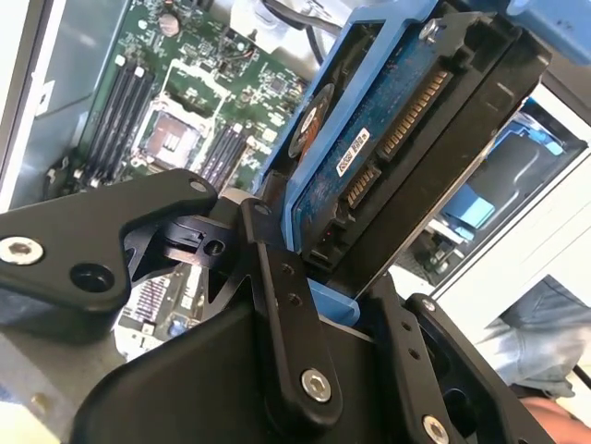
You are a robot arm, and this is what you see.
In the real scene, the point at (545, 181) and the point at (49, 109) are separated by 44.5 cm, point to point.
The point at (318, 247) sits 10.6 cm from the camera.
The range from the camera to the point at (184, 196) is 10.0 cm.
The camera's distance to the point at (49, 109) is greater than its distance to the point at (433, 26) by 22.2 cm.
The range offset of the point at (545, 181) beyond the point at (416, 122) is 23.4 cm.
The distance from the camera to the point at (518, 292) comes out to 63.1 cm.
